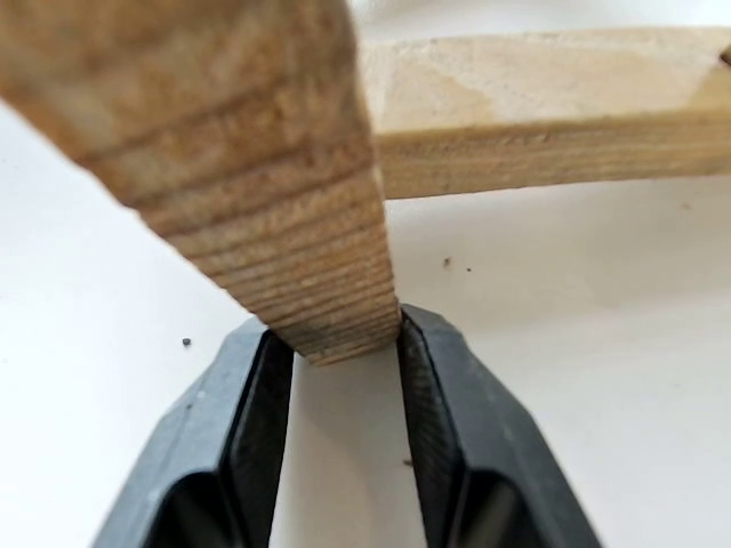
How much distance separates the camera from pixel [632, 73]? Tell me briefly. Depth: 8.3 centimeters.
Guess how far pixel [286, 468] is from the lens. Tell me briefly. About 8.4 centimeters.
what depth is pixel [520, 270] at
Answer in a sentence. That's 10.6 centimeters.
